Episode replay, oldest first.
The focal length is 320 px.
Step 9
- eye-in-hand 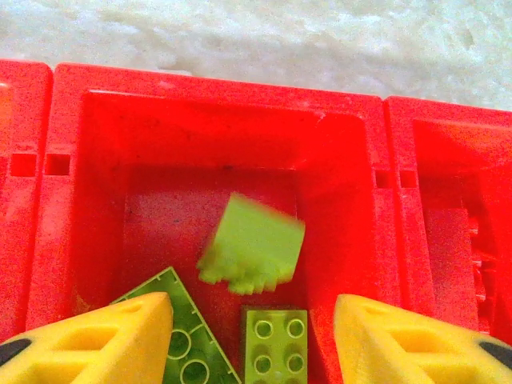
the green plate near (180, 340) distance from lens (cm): 14.5
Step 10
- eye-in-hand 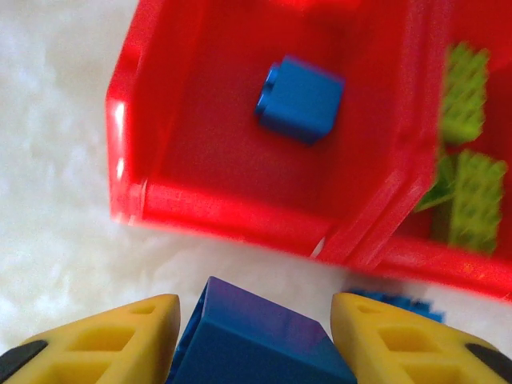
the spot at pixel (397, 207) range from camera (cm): 13.6
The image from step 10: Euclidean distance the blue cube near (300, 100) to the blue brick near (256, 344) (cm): 14.0
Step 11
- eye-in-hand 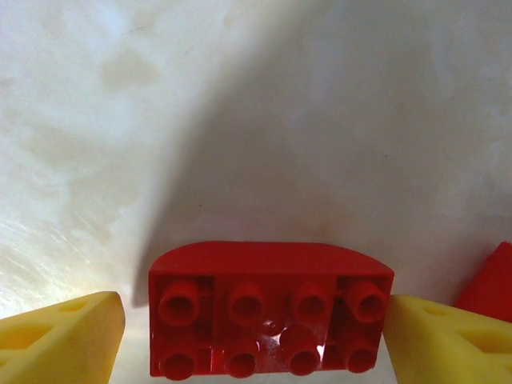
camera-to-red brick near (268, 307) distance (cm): 8.2
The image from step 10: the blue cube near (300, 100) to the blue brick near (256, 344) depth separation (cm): 10.9
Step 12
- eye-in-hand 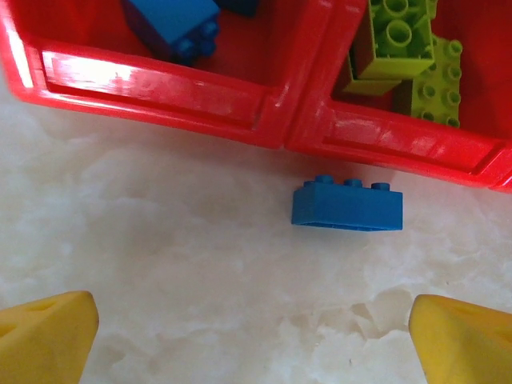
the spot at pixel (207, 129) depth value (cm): 14.6
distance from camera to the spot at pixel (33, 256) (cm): 15.0
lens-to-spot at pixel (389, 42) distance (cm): 15.2
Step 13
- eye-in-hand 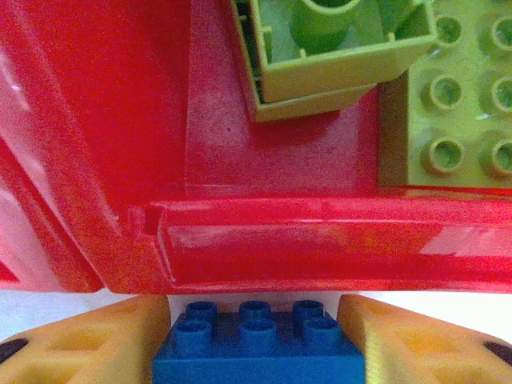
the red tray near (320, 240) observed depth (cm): 6.1
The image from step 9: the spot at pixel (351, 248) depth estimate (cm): 12.9
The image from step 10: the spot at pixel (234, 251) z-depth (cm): 18.9
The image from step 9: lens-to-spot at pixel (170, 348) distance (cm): 14.3
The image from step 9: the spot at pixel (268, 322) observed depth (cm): 15.1
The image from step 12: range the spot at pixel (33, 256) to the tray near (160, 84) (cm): 10.3
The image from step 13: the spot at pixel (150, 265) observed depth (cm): 6.0
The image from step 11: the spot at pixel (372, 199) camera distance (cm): 9.8
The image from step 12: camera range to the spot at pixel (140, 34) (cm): 16.4
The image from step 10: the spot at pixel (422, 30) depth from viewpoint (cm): 14.1
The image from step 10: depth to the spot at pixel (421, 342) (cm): 6.9
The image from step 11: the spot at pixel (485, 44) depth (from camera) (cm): 9.0
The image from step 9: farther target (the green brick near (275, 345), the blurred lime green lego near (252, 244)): green brick
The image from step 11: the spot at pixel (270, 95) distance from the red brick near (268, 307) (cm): 5.7
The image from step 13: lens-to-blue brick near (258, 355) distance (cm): 7.1
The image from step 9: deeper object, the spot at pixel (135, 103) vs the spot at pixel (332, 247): spot at pixel (332, 247)
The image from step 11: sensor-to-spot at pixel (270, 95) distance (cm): 8.7
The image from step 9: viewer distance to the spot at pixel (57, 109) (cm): 9.7
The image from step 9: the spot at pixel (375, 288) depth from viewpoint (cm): 11.3
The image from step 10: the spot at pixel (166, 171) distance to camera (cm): 18.6
